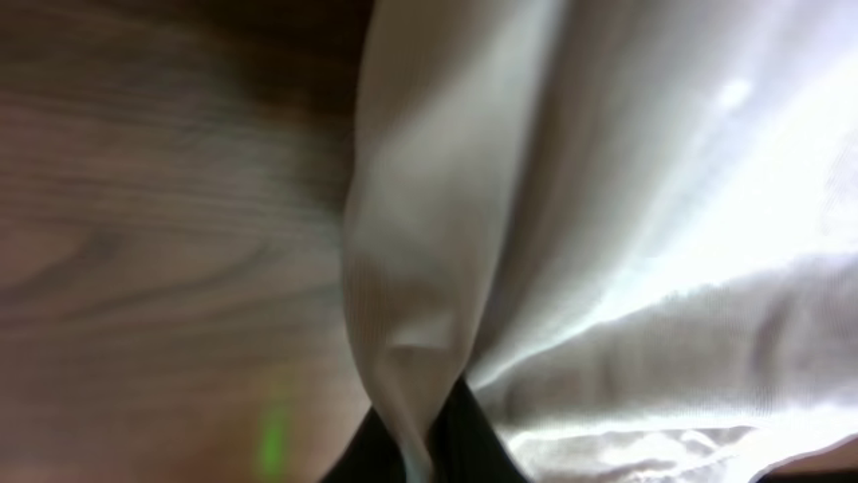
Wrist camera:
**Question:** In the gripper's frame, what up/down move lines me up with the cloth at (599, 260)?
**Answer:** Up by 2.8 cm.

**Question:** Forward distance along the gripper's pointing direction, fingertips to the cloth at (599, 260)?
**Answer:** Approx. 1.2 cm.

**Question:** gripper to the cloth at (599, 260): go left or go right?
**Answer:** Right.

